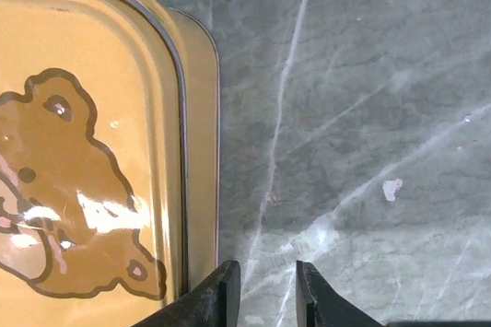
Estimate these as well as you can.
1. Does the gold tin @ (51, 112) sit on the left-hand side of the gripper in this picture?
yes
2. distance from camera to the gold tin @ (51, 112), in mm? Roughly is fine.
That's 94 millimetres.
